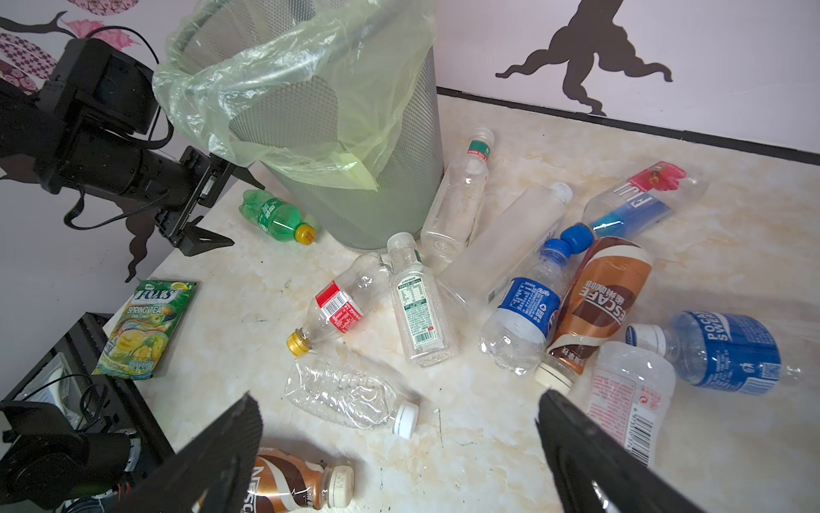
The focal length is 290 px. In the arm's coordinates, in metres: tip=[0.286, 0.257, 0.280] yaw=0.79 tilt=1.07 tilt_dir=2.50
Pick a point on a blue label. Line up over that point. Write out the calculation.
Blue label: at (531, 300)
Going straight down, the gripper lands at: (458, 435)
Error right in the image: about 0.094 m
Error up in the image: about 0.110 m
Image right, in the arm's axes = (cos(yaw), sin(yaw)) = (cos(0.79), sin(0.79)) = (0.704, 0.710)
Image up, in the arm's axes = (-sin(yaw), cos(yaw)) = (-0.710, 0.704)
Move = error right * image right + error up * image up = 0.094 * (0.704, 0.710) + 0.110 * (-0.710, 0.704) = (-0.012, 0.144) m
New position = tip + move = (0.286, 0.257) + (-0.012, 0.144) = (0.274, 0.401) m
Distance to move = sqrt((-0.012)^2 + 0.144^2) = 0.144 m
Lined up already (within 0.02 m)? 0.144 >= 0.02, so no
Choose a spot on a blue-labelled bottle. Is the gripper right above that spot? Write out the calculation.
Blue-labelled bottle: at (664, 189)
Going straight down, the gripper lands at: (458, 435)
Error right in the image: about 0.264 m
Error up in the image: about 0.215 m
Image right, in the arm's axes = (cos(yaw), sin(yaw)) = (cos(0.79), sin(0.79)) = (0.704, 0.710)
Image up, in the arm's axes = (-sin(yaw), cos(yaw)) = (-0.710, 0.704)
Move = error right * image right + error up * image up = 0.264 * (0.704, 0.710) + 0.215 * (-0.710, 0.704) = (0.033, 0.339) m
New position = tip + move = (0.286, 0.257) + (0.033, 0.339) = (0.319, 0.596) m
Distance to move = sqrt(0.033^2 + 0.339^2) = 0.341 m
Lined up (within 0.02 m)? 0.341 >= 0.02, so no
